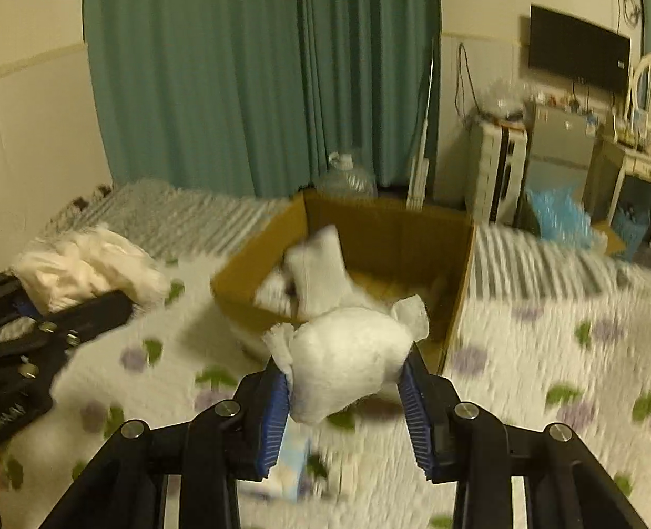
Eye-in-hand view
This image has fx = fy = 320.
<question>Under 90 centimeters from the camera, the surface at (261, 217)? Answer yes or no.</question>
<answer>yes</answer>
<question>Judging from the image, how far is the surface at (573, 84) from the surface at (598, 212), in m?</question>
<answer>Estimated: 0.814 meters.</answer>
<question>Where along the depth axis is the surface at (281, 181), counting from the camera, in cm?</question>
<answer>196.6 centimeters, roughly.</answer>
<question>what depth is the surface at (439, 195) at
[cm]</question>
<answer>Its depth is about 209.9 centimeters.</answer>
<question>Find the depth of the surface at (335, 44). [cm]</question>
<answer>It's 178.0 centimeters away.</answer>
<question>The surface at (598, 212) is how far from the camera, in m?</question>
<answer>Somewhere near 1.448 meters.</answer>
